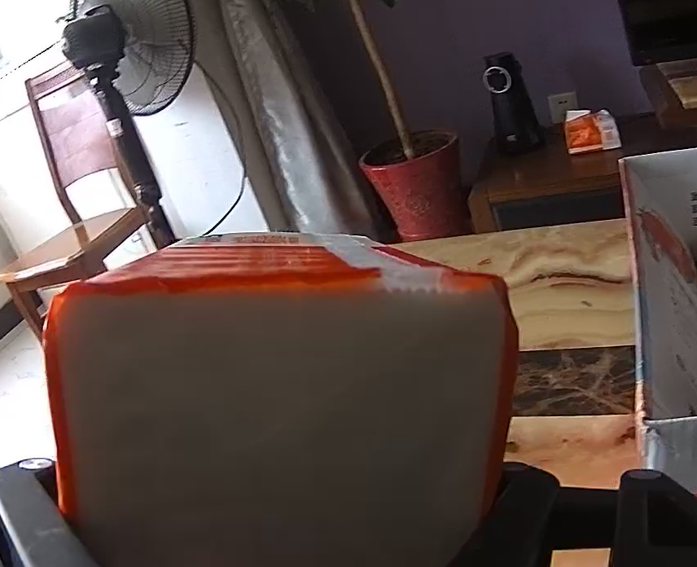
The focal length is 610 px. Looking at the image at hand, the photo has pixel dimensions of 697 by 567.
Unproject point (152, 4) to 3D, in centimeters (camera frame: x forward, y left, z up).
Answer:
(127.3, 44.6, 66.2)

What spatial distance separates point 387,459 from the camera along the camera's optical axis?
3.25 inches

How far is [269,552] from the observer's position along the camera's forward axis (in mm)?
82

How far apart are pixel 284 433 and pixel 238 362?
0.039ft

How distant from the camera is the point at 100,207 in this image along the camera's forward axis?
6.852 feet

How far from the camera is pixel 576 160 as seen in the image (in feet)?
4.575

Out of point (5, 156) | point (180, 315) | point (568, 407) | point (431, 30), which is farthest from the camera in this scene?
point (5, 156)

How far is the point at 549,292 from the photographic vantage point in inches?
28.77

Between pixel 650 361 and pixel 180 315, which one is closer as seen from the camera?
pixel 180 315

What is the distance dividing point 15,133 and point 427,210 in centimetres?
167.4

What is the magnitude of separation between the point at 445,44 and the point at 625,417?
136.8cm

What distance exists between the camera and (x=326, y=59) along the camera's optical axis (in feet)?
5.603

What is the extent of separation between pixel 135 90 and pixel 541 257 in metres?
1.072

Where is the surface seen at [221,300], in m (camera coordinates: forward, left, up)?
(0.077, 0.016, -0.002)

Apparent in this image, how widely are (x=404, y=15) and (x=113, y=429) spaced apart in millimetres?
1729

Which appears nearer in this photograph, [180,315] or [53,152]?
[180,315]

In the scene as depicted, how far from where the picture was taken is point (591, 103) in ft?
5.237

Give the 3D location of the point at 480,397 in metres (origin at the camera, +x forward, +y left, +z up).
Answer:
(0.082, -0.019, -0.016)

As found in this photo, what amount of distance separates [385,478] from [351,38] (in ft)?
5.709

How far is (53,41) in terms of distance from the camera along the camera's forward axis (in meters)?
1.853

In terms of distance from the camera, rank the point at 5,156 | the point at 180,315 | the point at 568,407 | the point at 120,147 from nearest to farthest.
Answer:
the point at 180,315 < the point at 568,407 < the point at 120,147 < the point at 5,156

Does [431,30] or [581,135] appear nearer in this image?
[581,135]

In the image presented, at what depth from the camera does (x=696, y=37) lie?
1.141 metres
